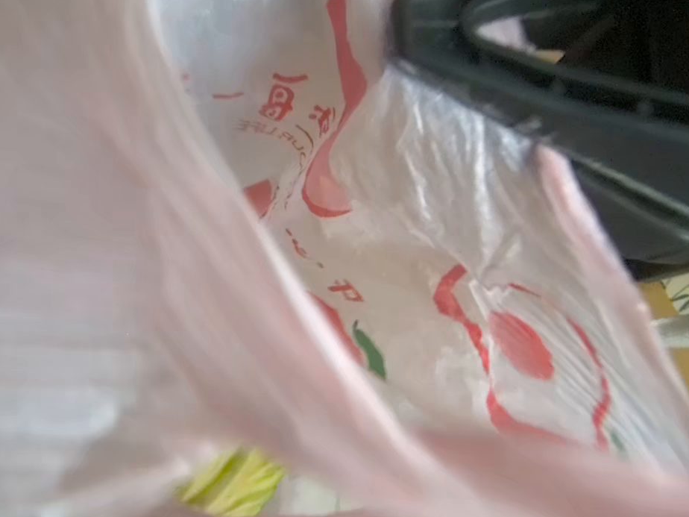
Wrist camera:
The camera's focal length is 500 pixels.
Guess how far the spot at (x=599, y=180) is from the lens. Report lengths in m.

The camera is 0.111 m from the spot at (x=599, y=180).

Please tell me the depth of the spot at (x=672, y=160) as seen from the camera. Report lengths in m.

Depth: 0.101 m.

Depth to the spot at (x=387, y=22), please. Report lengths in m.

It's roughly 0.105 m from the lens.

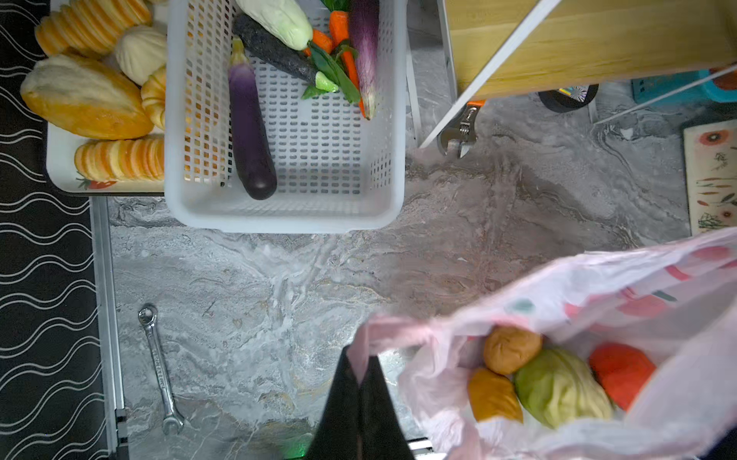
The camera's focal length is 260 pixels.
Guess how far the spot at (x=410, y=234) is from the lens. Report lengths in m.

The camera is 0.396 m from the spot at (x=410, y=234).

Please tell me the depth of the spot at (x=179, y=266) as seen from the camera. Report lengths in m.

Depth: 0.380 m.

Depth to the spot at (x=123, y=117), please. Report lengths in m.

It's roughly 0.341 m from the lens.

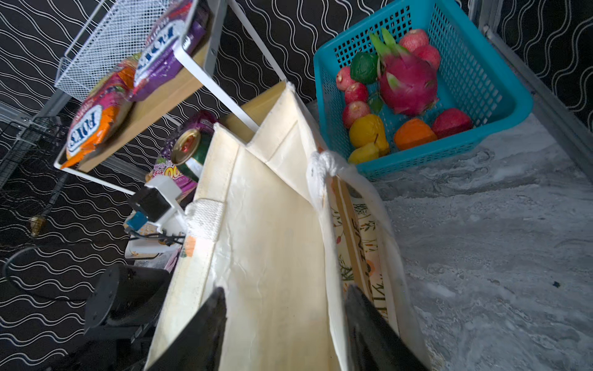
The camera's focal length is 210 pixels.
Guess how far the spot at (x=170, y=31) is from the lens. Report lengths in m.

The camera is 0.229 m from the spot at (x=170, y=31).

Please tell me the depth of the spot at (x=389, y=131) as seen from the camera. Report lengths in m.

Depth: 0.435 m.

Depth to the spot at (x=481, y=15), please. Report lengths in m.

It's roughly 0.440 m from the lens.

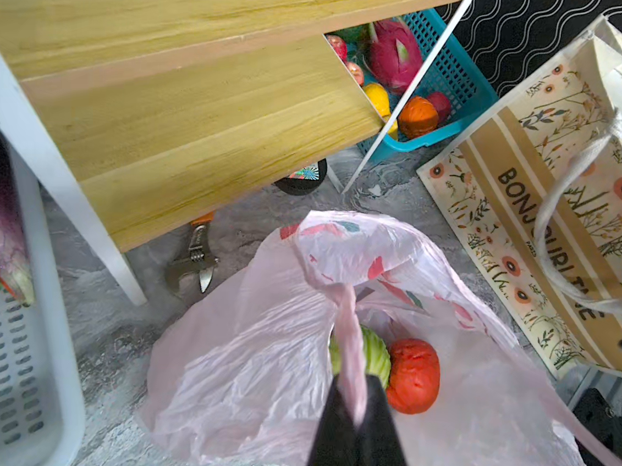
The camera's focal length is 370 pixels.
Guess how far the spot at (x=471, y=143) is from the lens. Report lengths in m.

The camera is 0.505 m from the spot at (x=471, y=143).

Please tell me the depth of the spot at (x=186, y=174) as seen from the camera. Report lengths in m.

Depth: 0.327 m.

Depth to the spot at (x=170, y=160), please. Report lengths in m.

It's roughly 0.327 m from the lens.

